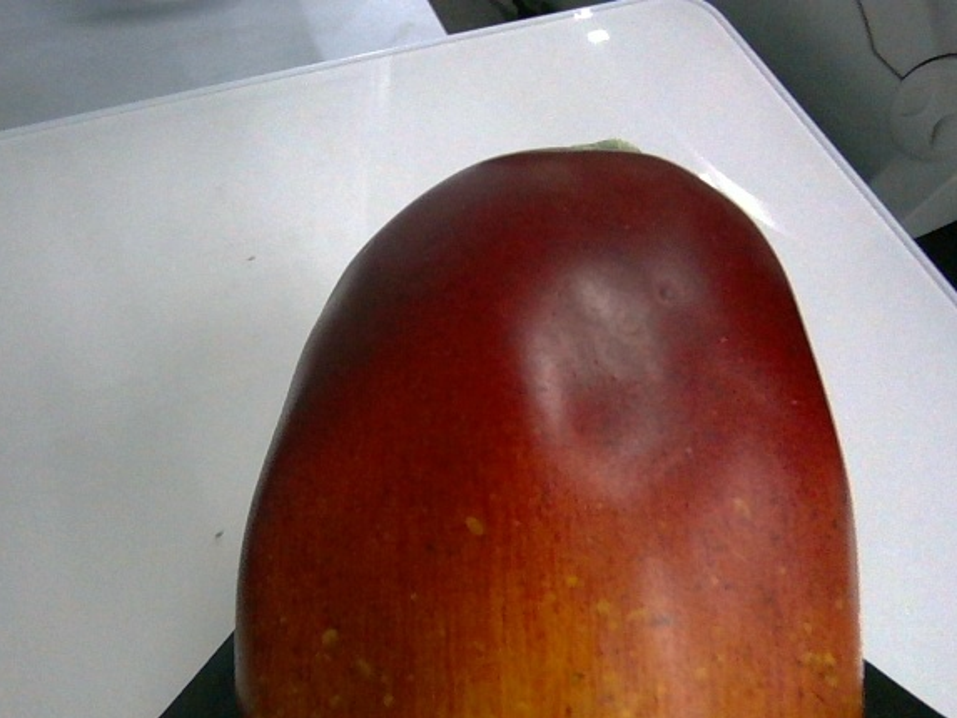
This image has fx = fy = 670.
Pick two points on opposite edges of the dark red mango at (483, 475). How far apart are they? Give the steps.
True span ≈ 6.0 cm
Endpoints: (263, 475), (844, 475)
Apparent span = 844 - 263 = 581 px
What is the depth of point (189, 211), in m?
0.209
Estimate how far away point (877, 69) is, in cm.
23.3
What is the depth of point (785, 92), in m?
0.223
